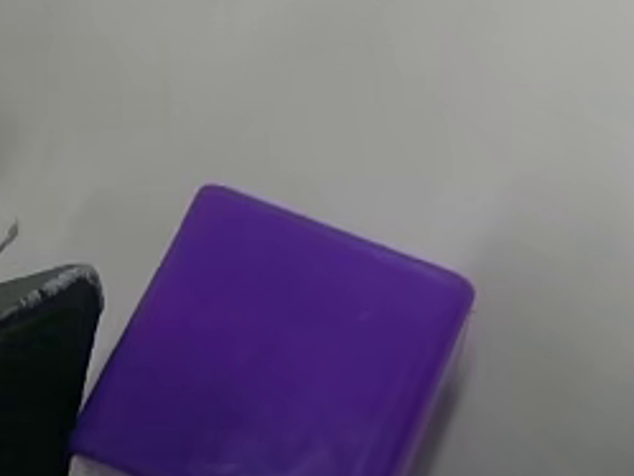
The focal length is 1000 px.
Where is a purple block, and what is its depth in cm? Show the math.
Pixel: (276, 388)
Endpoints: (133, 319), (426, 450)
Apparent size = √((426 − 133)² + (450 − 319)²) = 321 px
True size ≈ 2.9 cm
Depth = focal length × true size / apparent size = 1000 × 2.9 / 321 = 9.0 cm
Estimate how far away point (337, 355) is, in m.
0.089
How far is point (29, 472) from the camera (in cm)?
8.1
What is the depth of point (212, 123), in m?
0.129
